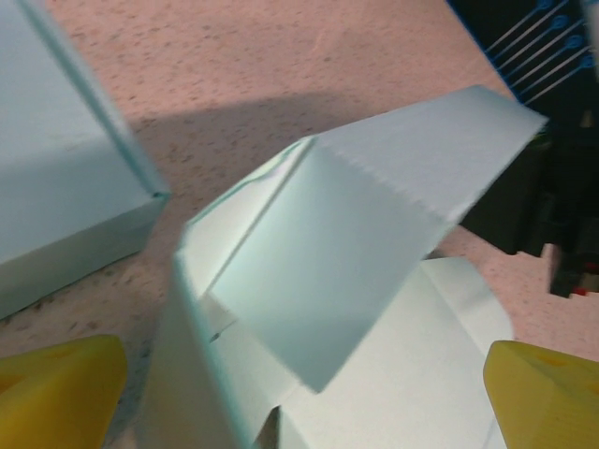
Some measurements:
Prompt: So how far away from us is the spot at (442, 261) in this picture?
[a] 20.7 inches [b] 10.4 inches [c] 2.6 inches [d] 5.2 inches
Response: [b]

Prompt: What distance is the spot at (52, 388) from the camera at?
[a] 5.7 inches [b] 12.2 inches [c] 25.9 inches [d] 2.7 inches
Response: [d]

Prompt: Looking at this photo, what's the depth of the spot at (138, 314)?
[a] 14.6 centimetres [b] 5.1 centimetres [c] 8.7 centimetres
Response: [a]

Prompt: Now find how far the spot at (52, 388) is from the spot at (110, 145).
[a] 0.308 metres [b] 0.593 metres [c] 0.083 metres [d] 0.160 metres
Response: [c]

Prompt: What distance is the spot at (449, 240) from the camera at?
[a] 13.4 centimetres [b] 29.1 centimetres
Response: [b]

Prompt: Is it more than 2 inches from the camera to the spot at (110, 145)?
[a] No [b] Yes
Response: [b]

